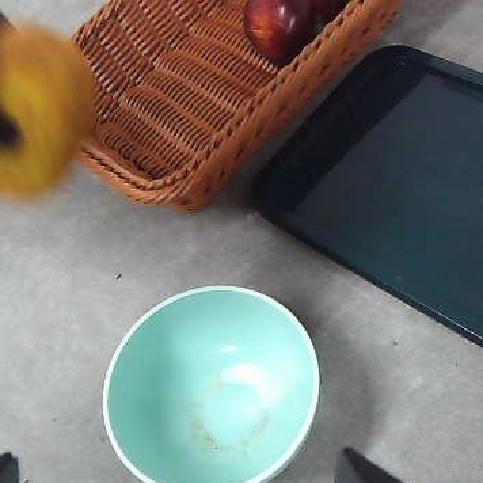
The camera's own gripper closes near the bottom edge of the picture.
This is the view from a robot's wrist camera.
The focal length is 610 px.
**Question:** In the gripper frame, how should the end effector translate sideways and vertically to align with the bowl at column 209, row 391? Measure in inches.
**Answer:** right by 0.8 in, then down by 4.1 in

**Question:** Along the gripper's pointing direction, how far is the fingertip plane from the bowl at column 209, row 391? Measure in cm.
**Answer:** 23.5 cm

